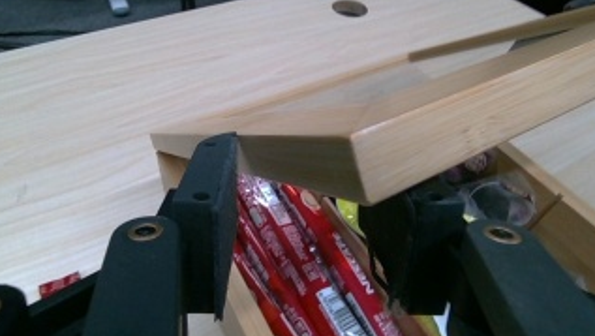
Prompt: how far between the table located at (6, 184) and pixel (83, 139)
Answer in mm.
Response: 72 mm.

Prompt: Can you measure pixel (547, 252) to pixel (295, 325) in mm?
Response: 159 mm.

Prompt: What's the camera's distance to the table located at (6, 184) in mm?
Response: 318 mm.

Prompt: How far apart are pixel (218, 19) and pixel (318, 229) in real space, point to point in mm?
Response: 380 mm.

Prompt: I want to know how far pixel (406, 136) is from the camera. Answer in mm.
Response: 82 mm.

Prompt: How far does pixel (295, 325) lie from the point of view of this shot in mm?
Response: 208 mm.

